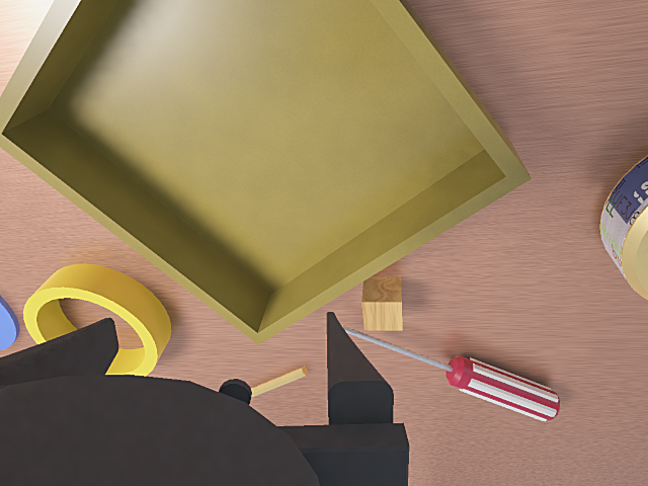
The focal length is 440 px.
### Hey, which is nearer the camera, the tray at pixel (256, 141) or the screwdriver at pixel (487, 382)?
the tray

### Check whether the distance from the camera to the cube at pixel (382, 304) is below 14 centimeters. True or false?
false

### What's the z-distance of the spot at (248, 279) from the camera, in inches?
10.9 inches

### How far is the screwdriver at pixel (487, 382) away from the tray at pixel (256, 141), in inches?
8.3 inches

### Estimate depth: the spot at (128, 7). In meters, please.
0.196 meters

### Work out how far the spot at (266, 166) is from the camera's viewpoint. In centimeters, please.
23.3 centimeters

